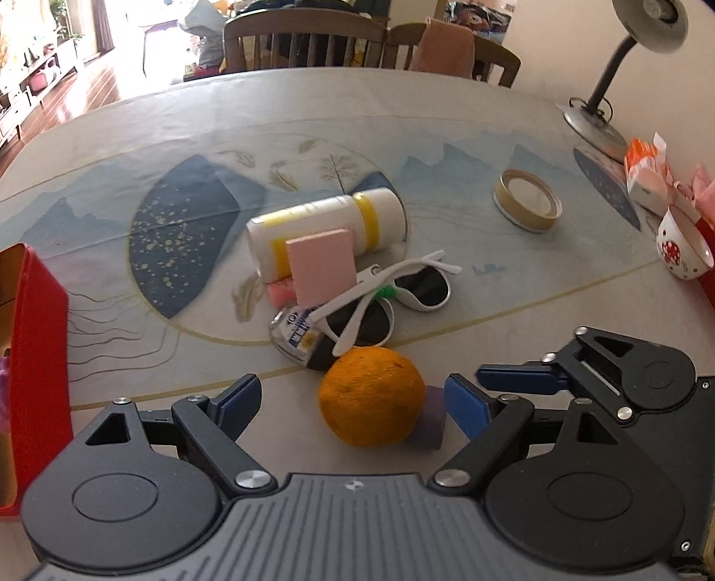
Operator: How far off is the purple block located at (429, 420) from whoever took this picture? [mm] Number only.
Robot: 184
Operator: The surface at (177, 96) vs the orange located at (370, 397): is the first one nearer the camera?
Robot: no
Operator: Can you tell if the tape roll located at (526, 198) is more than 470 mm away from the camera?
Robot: no
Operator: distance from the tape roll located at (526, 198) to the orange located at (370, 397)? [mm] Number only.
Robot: 276
